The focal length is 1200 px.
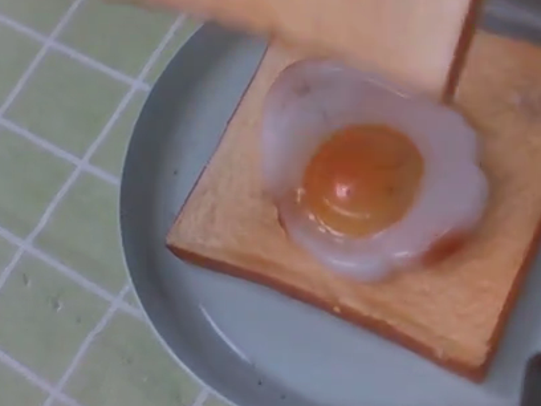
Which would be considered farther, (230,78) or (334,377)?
(230,78)

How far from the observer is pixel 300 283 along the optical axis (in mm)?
409

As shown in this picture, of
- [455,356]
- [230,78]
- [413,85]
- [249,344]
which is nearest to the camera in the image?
[413,85]

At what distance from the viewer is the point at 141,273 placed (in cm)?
42.9

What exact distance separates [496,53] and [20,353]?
7.99 inches

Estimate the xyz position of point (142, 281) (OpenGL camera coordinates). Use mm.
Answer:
(-45, -28, -427)

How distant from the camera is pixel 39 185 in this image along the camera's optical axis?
0.475m

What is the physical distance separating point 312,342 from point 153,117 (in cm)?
10.5

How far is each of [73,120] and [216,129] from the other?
0.064 m

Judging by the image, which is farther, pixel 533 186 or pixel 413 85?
pixel 533 186

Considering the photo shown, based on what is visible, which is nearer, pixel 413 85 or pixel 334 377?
pixel 413 85

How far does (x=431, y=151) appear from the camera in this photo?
40.9 cm

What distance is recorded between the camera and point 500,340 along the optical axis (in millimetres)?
401

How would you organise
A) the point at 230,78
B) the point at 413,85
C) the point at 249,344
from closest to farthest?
the point at 413,85 < the point at 249,344 < the point at 230,78

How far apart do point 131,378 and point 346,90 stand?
0.419ft

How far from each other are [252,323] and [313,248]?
3.9 cm

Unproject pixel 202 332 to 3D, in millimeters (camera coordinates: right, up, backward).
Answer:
(-24, -46, -427)

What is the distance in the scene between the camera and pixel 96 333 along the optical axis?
44.2 cm

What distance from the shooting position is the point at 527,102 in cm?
41.3

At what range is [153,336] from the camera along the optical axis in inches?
17.17

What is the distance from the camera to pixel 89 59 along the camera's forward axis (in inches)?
19.41

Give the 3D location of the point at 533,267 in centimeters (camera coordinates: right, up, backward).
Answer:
(8.5, -2.1, -40.9)

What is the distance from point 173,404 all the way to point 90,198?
0.298 ft
